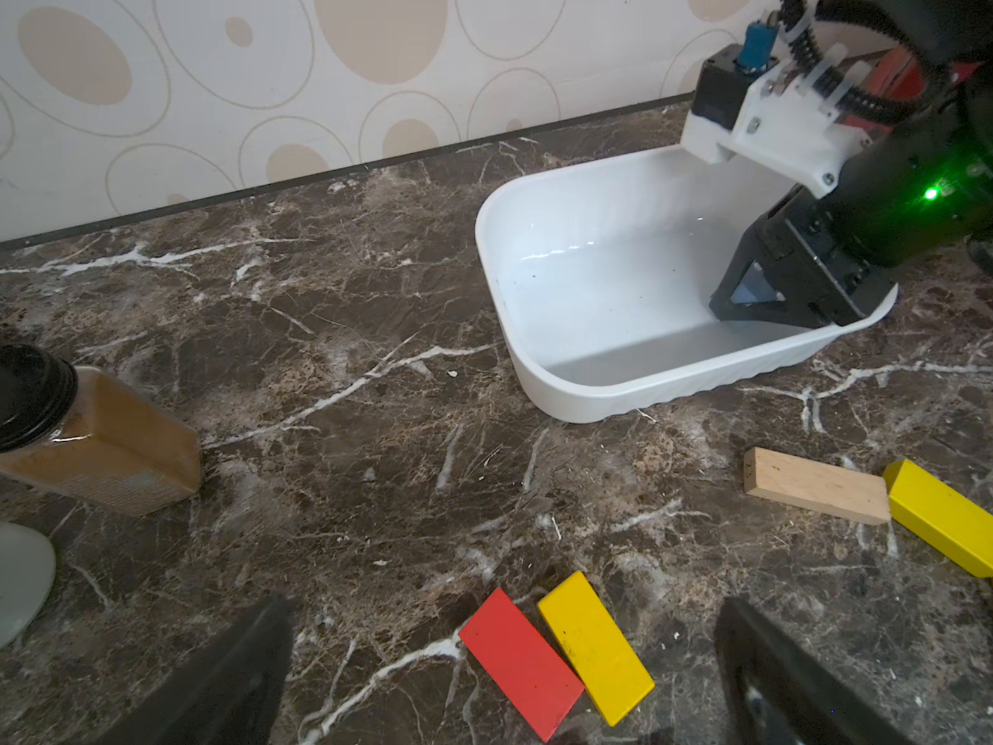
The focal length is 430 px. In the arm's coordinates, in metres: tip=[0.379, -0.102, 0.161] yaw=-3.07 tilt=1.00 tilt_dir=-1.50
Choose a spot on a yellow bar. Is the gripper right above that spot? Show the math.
Yellow bar: at (595, 647)
Going straight down, the gripper lands at: (505, 633)
Gap right in the image ≈ 0.045 m
Gap up in the image ≈ -0.005 m
Image right, in the arm's axes = (cos(yaw), sin(yaw)) = (cos(-3.07), sin(-3.07)) = (-0.997, -0.072)
Image up, in the arm's axes = (-sin(yaw), cos(yaw)) = (0.072, -0.997)
Move = gap right · image right + gap up · image up = 0.045 · (-0.997, -0.072) + (-0.005) · (0.072, -0.997) = (-0.045, 0.002) m
New position = tip + move = (0.379, -0.102) + (-0.045, 0.002) = (0.334, -0.100) m
Length of the move = √((-0.045)² + 0.002²) = 0.045 m
Lined up (within 0.02 m)? 0.045 ≥ 0.02, so no
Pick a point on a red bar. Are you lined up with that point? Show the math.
Red bar: at (522, 663)
Going straight down, the gripper lands at: (505, 633)
Gap right in the image ≈ 0.008 m
Gap up in the image ≈ -0.012 m
Image right, in the arm's axes = (cos(yaw), sin(yaw)) = (cos(-3.07), sin(-3.07)) = (-0.997, -0.072)
Image up, in the arm's axes = (-sin(yaw), cos(yaw)) = (0.072, -0.997)
Move = gap right · image right + gap up · image up = 0.008 · (-0.997, -0.072) + (-0.012) · (0.072, -0.997) = (-0.009, 0.011) m
New position = tip + move = (0.379, -0.102) + (-0.009, 0.011) = (0.370, -0.091) m
Length of the move = √((-0.009)² + 0.011²) = 0.014 m
Lined up (within 0.02 m)? 0.014 < 0.02, so yes
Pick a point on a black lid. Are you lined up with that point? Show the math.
Black lid: at (2, 398)
Going straight down, the gripper lands at: (505, 633)
Gap right in the image ≈ -0.203 m
Gap up in the image ≈ 0.077 m
Image right, in the arm's axes = (cos(yaw), sin(yaw)) = (cos(-3.07), sin(-3.07)) = (-0.997, -0.072)
Image up, in the arm's axes = (-sin(yaw), cos(yaw)) = (0.072, -0.997)
Move = gap right · image right + gap up · image up = -0.203 · (-0.997, -0.072) + 0.077 · (0.072, -0.997) = (0.208, -0.062) m
New position = tip + move = (0.379, -0.102) + (0.208, -0.062) = (0.587, -0.164) m
Length of the move = √(0.208² + (-0.062)²) = 0.217 m
Lined up (within 0.02 m)? 0.217 ≥ 0.02, so no
